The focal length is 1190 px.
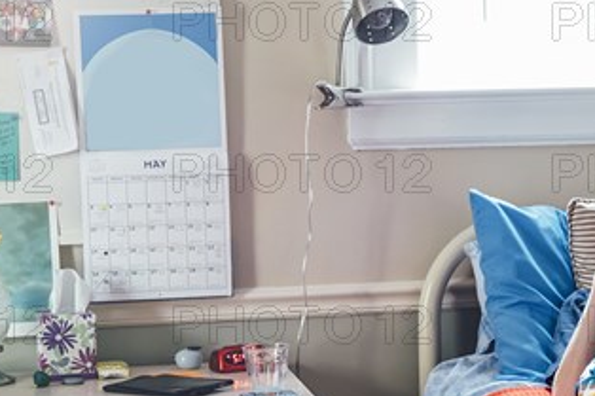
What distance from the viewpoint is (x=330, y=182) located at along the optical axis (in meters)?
2.56

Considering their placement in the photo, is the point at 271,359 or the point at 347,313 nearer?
the point at 271,359

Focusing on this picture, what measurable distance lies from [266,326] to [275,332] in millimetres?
24

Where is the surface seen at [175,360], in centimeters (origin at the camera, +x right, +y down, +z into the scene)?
(-25, 34, 247)

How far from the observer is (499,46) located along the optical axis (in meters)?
2.63

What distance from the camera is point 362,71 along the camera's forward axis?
8.41 feet

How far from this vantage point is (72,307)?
2.41 m

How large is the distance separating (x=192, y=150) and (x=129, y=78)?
195 mm

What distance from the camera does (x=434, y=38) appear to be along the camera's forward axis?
2.61 meters

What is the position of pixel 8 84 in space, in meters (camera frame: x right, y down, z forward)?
(-0.59, -0.23, 2.46)

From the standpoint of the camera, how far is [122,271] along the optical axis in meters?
2.49

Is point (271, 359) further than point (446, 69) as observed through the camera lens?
No

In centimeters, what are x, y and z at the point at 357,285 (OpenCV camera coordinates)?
(13, 19, 257)

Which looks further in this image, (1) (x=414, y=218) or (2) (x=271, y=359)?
(1) (x=414, y=218)

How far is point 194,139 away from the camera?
8.22ft

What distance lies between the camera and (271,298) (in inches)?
99.7

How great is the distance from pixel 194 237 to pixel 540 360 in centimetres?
77

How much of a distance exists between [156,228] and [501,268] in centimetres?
72

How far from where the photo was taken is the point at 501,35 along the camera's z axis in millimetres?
2628

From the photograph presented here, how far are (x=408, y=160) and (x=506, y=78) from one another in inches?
11.5

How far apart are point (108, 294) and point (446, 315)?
717mm
